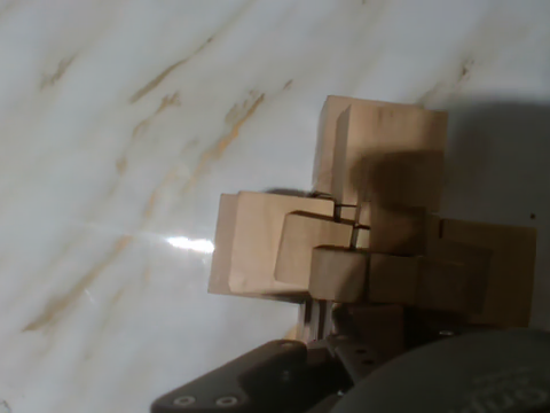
Find the true width of the small tan block at column 339, row 264.
Options: 4.7 centimeters | 10.1 centimeters | 1.0 centimeters | 2.2 centimeters
2.2 centimeters

What depth would a depth sensor at the camera report for the small tan block at column 339, row 264?
Options: 10.6 centimeters | 5.5 centimeters | 2.8 centimeters | 20.6 centimeters
20.6 centimeters

